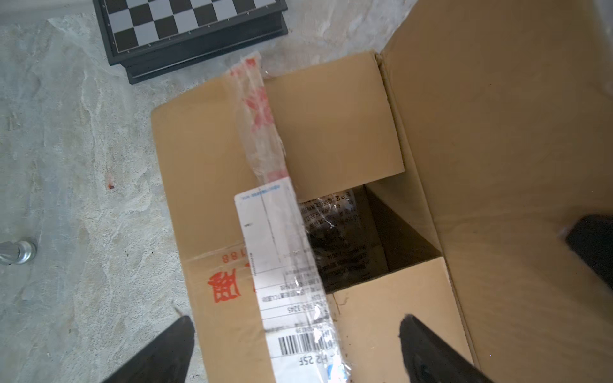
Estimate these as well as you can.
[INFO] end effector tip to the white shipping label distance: 67 mm.
